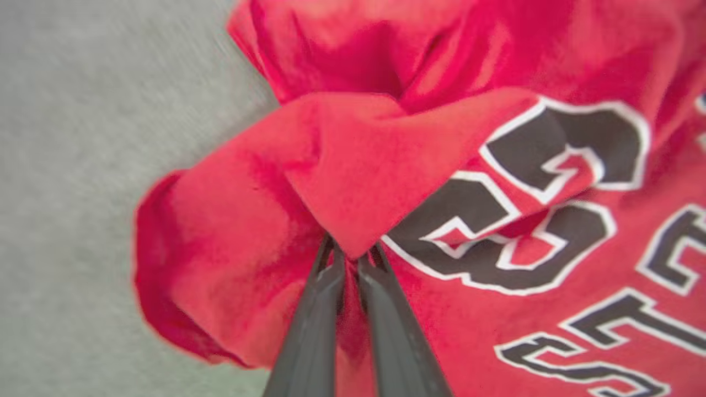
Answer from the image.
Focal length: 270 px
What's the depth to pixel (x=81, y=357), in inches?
6 inches or so.
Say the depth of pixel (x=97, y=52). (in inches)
6 inches.
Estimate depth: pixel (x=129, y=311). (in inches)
6 inches or so.
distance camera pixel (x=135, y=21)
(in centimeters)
14 centimeters or so.
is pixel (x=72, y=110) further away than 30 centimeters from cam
No.
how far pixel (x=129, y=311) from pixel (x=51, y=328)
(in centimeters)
Somewhere around 5 centimeters.
